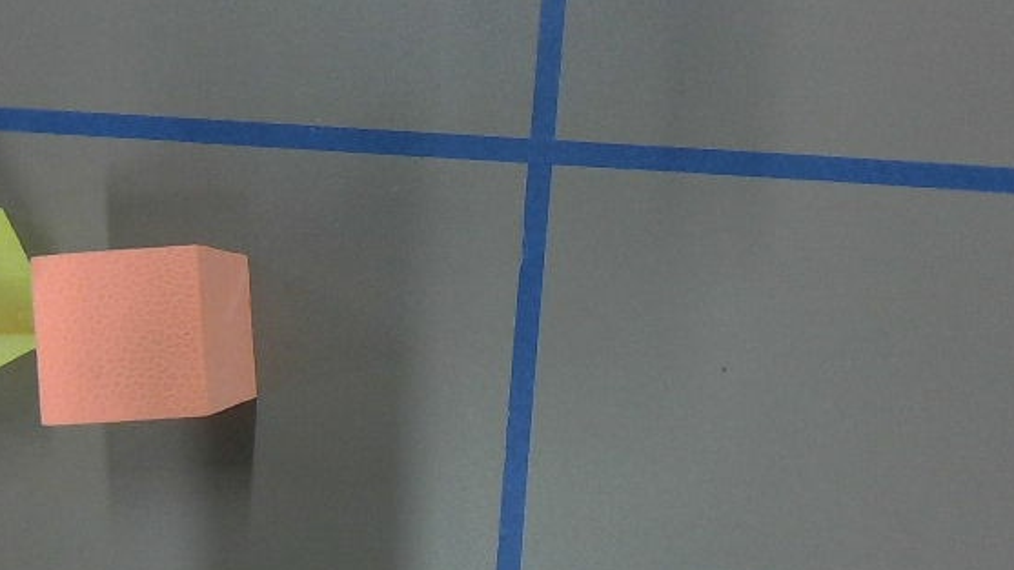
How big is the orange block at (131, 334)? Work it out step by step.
Real size ≈ 7.9 cm
Edges: (37, 341), (250, 326)
Size in pixels = √((250 - 37)² + (341 - 326)²) = 214 px
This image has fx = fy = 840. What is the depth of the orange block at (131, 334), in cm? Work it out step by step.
Depth = focal length · real size / size in pixels = 840 · 7.9 / 214 = 31.0 cm
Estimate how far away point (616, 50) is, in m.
0.34
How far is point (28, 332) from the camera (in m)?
0.33
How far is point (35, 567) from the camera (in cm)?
36.4
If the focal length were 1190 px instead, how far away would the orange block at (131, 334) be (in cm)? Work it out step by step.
Depth = focal length · real size / size in pixels = 1190 · 7.9 / 214 = 43.9 cm
